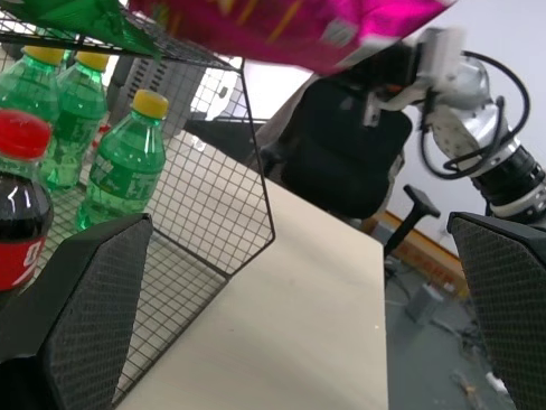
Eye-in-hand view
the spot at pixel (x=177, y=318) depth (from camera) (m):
0.39
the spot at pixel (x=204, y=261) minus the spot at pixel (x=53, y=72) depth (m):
0.13
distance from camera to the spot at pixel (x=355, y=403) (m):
0.41
